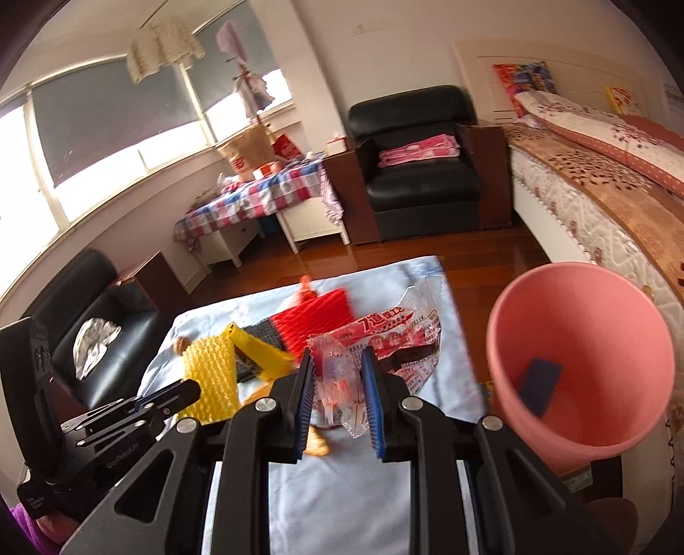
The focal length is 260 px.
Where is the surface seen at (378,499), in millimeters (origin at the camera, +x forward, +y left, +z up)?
(158, -31, -165)

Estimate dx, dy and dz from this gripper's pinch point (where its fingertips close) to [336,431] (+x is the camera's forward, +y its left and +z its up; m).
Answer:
(0.092, 0.005, -0.096)

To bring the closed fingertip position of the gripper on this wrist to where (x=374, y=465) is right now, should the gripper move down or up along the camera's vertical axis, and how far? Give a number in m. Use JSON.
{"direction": "down", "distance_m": 0.111}

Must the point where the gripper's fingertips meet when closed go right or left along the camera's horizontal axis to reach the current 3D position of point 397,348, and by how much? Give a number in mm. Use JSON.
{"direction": "right", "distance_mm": 26}

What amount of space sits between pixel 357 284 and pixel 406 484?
10.37 inches

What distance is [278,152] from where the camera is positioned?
178.6 centimetres

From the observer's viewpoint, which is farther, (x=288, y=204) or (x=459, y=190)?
(x=288, y=204)

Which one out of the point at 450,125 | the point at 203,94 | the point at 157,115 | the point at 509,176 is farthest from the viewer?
the point at 203,94

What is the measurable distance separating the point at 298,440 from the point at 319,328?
23.5 cm

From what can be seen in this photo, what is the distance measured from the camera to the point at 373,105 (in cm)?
140.8

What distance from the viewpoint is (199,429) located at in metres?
0.064

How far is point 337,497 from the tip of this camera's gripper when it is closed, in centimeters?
14.1

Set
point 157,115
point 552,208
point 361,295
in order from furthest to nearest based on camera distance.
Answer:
point 157,115, point 552,208, point 361,295

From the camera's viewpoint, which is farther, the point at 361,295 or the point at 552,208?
the point at 552,208

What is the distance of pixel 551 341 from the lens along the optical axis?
278mm

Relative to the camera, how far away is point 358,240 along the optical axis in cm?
146.1

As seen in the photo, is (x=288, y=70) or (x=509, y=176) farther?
(x=288, y=70)

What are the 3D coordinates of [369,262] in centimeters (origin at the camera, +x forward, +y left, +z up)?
(135.0, -15.0, 14.4)

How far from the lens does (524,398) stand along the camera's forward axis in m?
0.307

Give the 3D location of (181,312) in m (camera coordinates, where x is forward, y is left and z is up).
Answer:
(1.023, 0.712, -0.101)

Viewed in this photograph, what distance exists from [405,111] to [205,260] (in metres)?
1.845

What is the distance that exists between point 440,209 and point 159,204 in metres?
1.895

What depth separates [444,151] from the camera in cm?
119.7

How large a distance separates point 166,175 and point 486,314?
7.330ft

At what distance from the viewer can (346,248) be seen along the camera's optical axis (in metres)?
1.533

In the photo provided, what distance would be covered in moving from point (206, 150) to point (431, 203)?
198.1cm

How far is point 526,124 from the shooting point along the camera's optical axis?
98.0 cm
